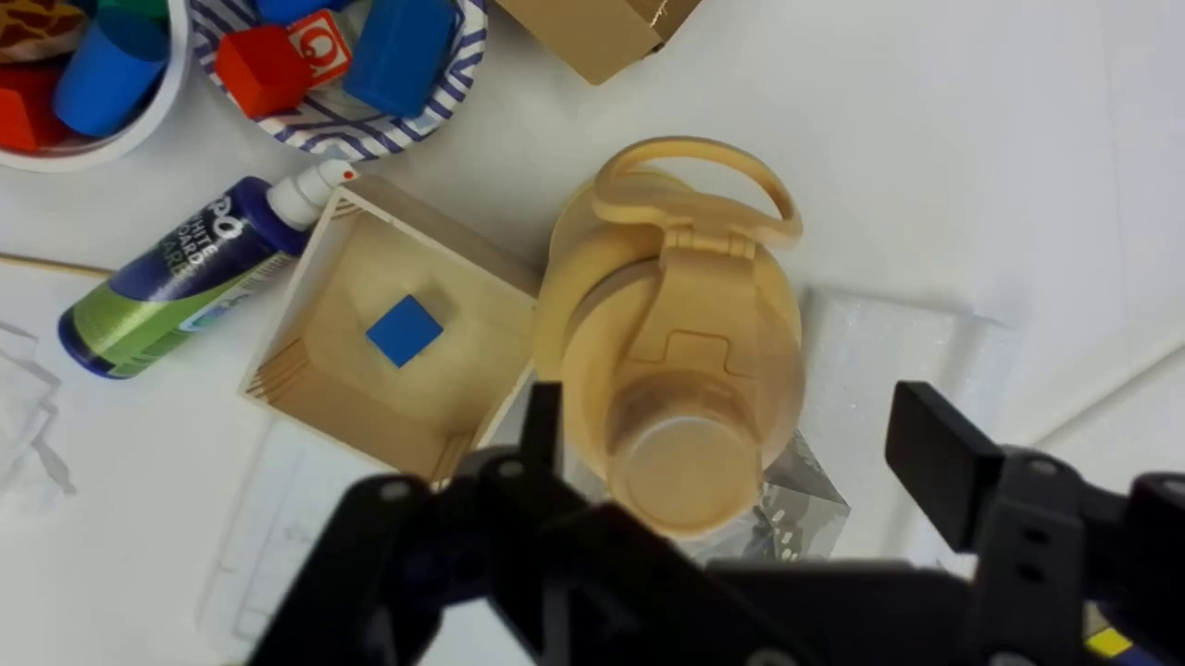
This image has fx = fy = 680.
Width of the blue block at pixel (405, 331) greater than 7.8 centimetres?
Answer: No.
